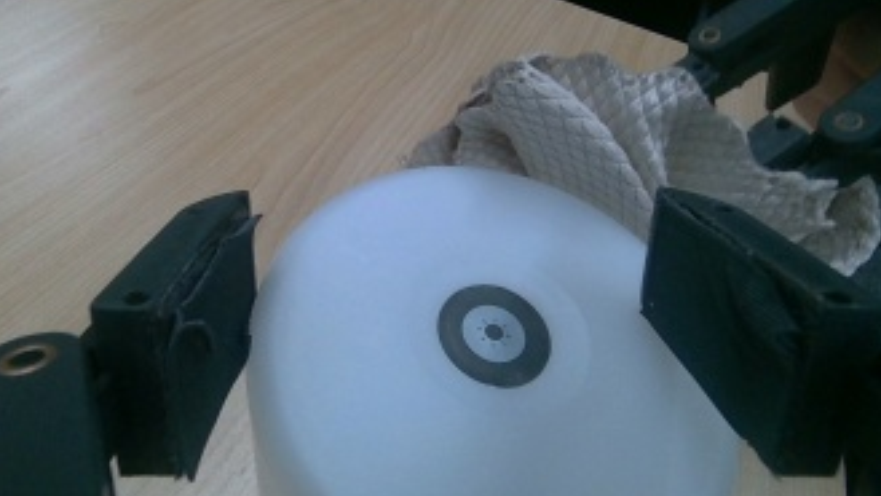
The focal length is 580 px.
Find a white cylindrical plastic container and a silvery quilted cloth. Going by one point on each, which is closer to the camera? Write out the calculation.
White cylindrical plastic container: pixel (472, 390), depth ≈ 7.6 cm
Silvery quilted cloth: pixel (611, 132), depth ≈ 12.8 cm
Compare the depths: 7.6 < 12.8
Closer to the camera: white cylindrical plastic container
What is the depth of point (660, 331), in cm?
8.6
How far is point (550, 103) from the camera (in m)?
0.126
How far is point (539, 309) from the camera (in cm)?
8.7
